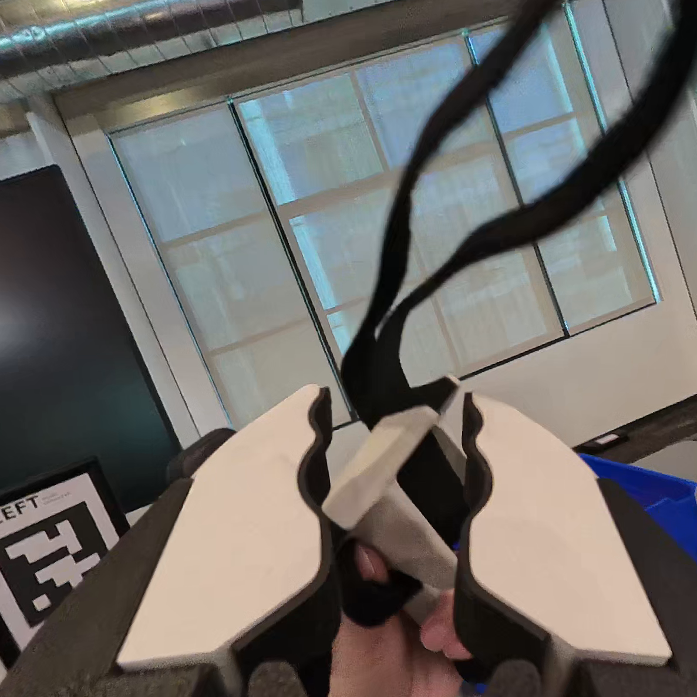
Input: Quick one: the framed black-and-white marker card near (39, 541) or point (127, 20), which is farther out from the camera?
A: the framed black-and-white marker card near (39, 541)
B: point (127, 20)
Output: B
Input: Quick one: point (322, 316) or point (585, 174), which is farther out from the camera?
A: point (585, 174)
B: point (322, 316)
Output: B
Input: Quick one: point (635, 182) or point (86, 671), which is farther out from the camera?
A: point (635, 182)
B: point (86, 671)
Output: A
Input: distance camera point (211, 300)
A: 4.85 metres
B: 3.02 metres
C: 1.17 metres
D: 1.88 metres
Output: B
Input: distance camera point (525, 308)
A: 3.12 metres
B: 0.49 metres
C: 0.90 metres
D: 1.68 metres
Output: A
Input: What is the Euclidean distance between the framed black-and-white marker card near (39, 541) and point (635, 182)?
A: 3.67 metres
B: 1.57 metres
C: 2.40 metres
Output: A
